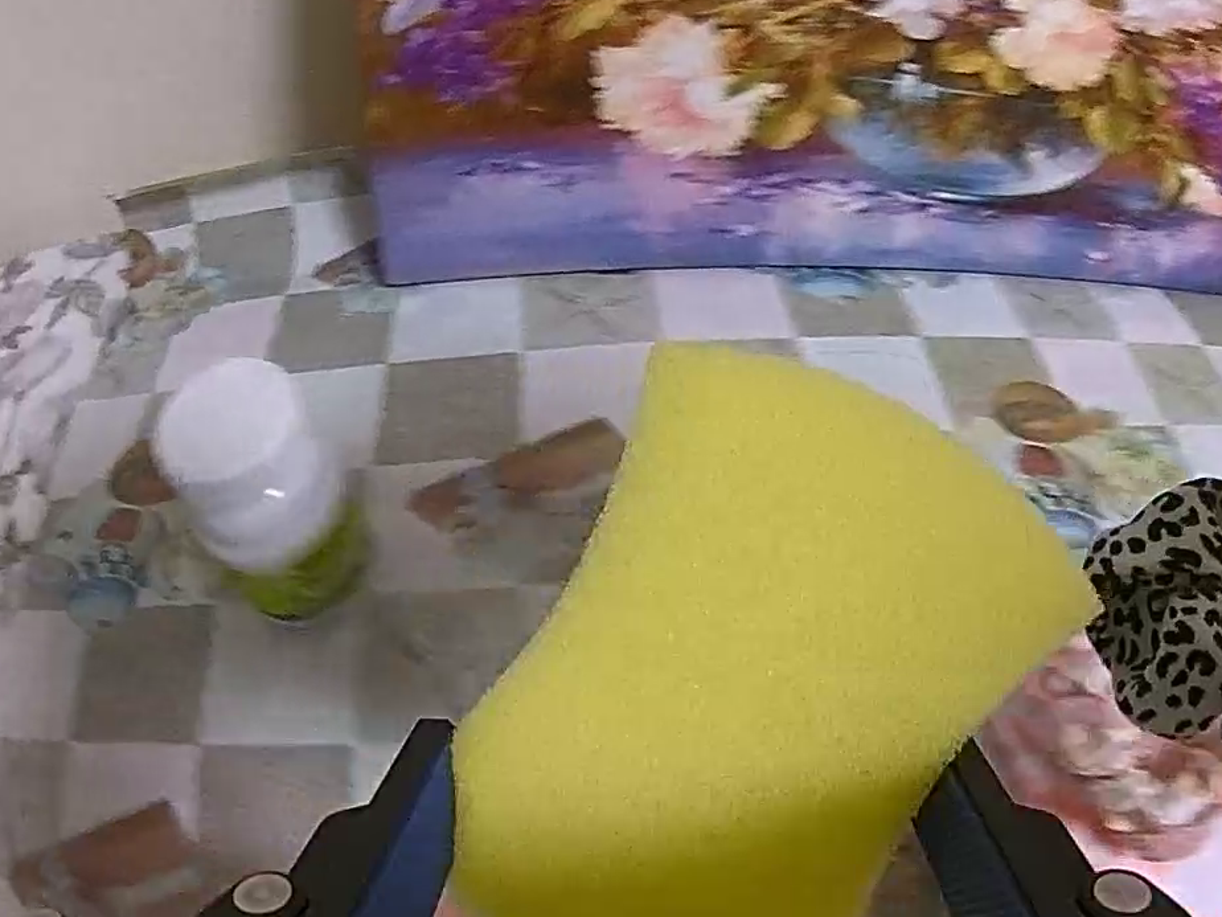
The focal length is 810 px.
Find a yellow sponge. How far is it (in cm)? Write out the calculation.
Pixel: (754, 675)
Edges: (555, 607), (922, 798)
Apparent span = √((922 - 555)² + (798 - 607)²) = 414 px
Actual span ≈ 5.7 cm
Depth = focal length · actual span / apparent span = 810 · 5.7 / 414 = 11.2 cm
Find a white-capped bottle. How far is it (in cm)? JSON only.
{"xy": [265, 503], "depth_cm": 22.9}
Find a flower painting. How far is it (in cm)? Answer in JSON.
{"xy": [820, 13], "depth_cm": 32.6}
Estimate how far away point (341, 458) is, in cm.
33.7
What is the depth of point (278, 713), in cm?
27.4
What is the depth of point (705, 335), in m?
0.386
